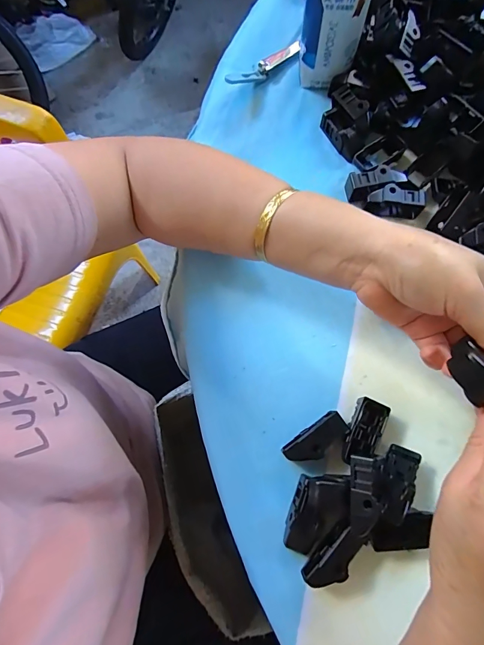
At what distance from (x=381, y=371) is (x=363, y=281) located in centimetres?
10.2

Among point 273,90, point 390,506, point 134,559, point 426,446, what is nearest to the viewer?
point 390,506

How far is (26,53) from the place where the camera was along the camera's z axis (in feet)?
4.410

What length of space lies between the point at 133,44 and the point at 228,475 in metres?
1.464

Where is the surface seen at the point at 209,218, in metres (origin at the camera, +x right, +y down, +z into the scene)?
(-0.022, -0.072, 0.251)

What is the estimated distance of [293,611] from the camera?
24.9cm

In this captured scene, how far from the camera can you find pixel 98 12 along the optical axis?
1527mm

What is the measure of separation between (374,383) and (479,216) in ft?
0.541

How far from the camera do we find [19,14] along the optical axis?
1.409 meters

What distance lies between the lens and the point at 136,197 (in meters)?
0.265

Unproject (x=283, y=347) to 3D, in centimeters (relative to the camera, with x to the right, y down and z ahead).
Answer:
(3.5, 2.0, 29.3)

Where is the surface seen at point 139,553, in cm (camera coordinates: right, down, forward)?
(-8.8, 20.1, 32.2)

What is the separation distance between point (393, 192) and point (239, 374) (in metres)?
0.199

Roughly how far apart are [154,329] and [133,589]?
1.203ft

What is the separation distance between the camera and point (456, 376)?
19.9 cm

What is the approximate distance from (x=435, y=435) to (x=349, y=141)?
10.23 inches

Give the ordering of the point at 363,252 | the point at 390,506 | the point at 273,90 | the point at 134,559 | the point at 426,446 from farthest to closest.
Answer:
the point at 273,90 → the point at 134,559 → the point at 426,446 → the point at 390,506 → the point at 363,252

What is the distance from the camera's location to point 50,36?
1.482 meters

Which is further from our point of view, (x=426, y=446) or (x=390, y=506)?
(x=426, y=446)

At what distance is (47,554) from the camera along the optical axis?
0.223 m

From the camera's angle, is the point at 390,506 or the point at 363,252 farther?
the point at 390,506

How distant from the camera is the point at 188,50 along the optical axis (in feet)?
4.997
